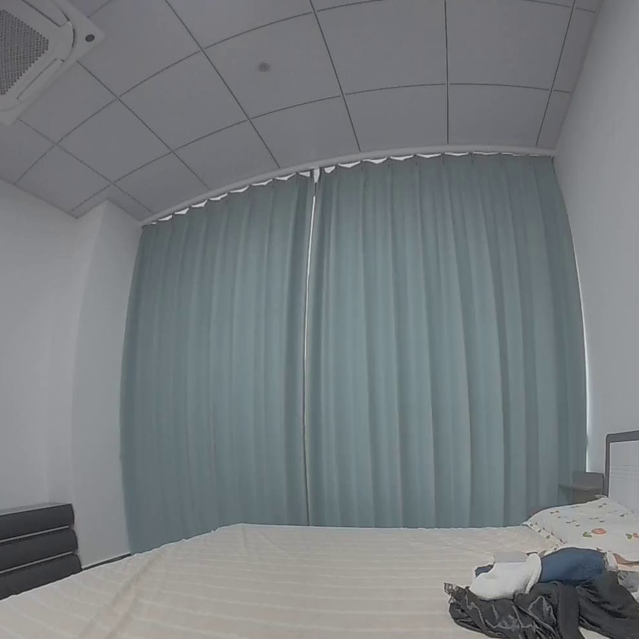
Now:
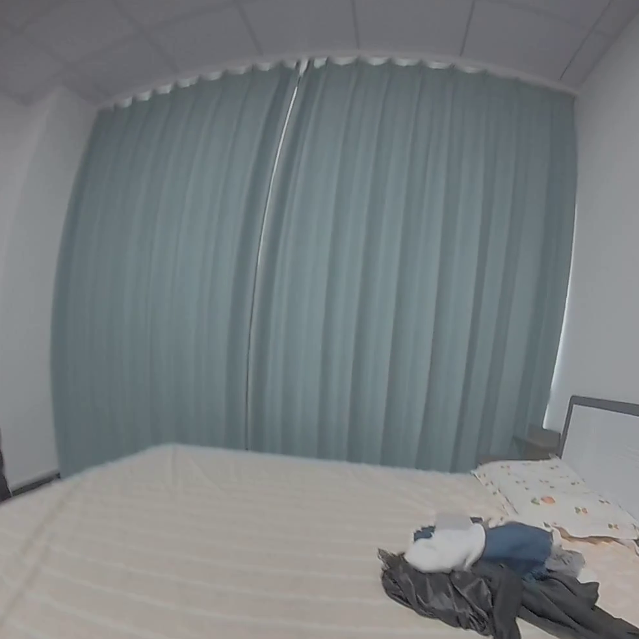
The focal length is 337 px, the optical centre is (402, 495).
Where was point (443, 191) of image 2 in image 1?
[455, 272]
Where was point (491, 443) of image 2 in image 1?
[539, 495]
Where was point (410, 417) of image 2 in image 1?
[458, 481]
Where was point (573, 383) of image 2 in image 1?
[606, 424]
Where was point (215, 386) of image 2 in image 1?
[276, 471]
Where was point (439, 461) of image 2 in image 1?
[492, 518]
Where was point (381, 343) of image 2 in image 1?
[423, 417]
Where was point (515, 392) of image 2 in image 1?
[553, 443]
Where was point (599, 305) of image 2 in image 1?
[614, 345]
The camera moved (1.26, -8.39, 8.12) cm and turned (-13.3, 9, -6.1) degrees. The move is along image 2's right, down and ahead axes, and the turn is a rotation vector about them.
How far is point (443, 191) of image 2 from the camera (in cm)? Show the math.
In image 1: (455, 272)
Lens distortion: too large to triangulate
Estimated depth ≈ 143.2 cm
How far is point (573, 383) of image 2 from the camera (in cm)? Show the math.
In image 1: (606, 424)
Lens distortion: too large to triangulate
Estimated depth ≈ 154.1 cm
